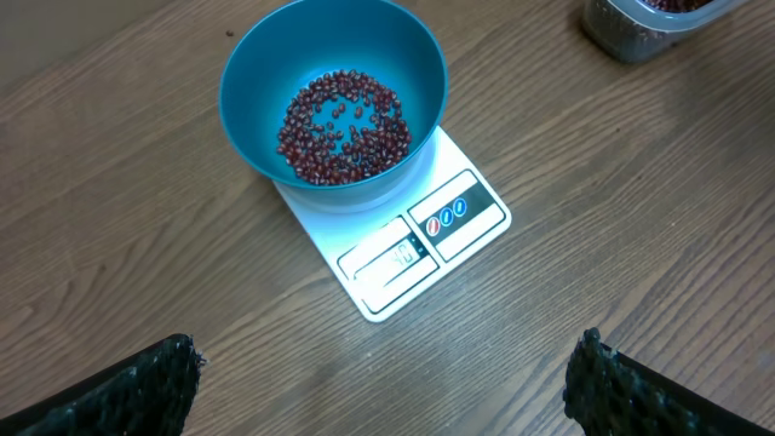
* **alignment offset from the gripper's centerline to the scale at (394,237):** right: 0.2 inches, down: 3.5 inches
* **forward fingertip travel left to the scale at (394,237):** 8.7 inches
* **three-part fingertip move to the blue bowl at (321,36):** left: 2.3 inches, up: 2.5 inches, forward: 11.8 inches
